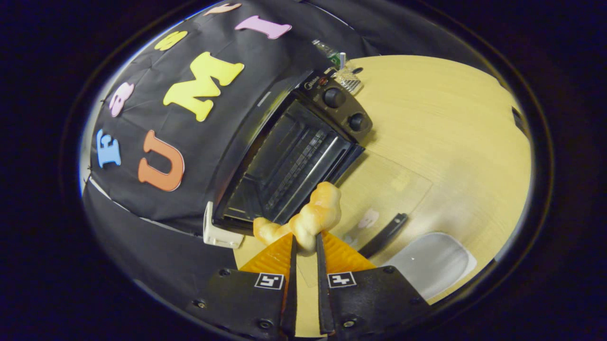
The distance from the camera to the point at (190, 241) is 54 cm.
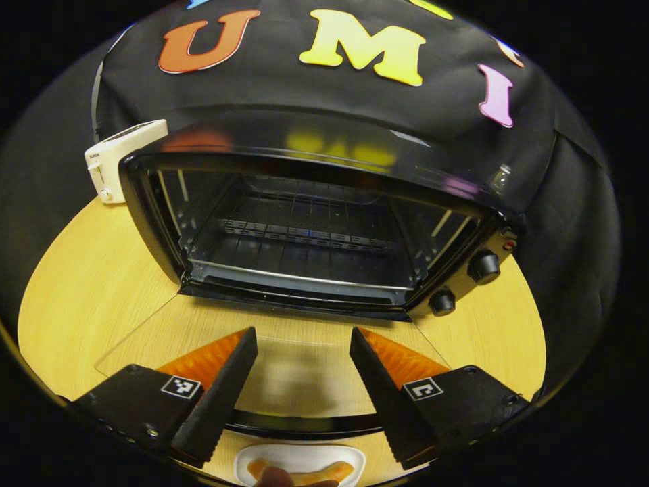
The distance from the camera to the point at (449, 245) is 15 cm.
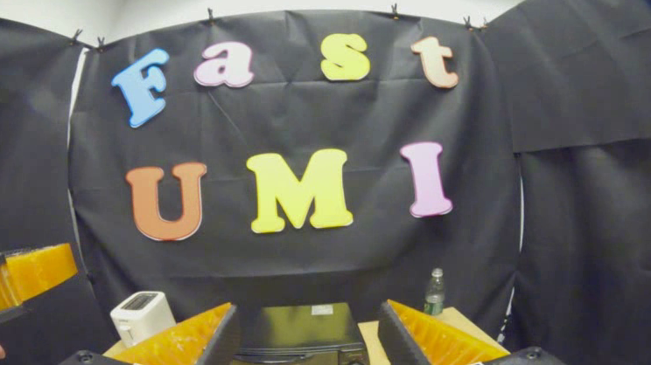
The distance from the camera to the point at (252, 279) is 91 cm.
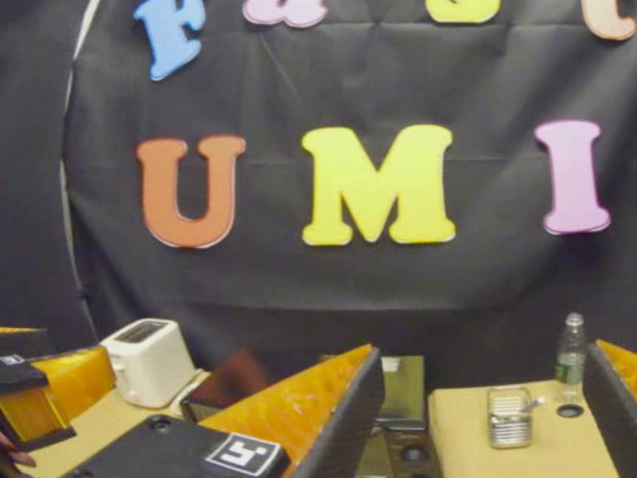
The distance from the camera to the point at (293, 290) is 101 cm.
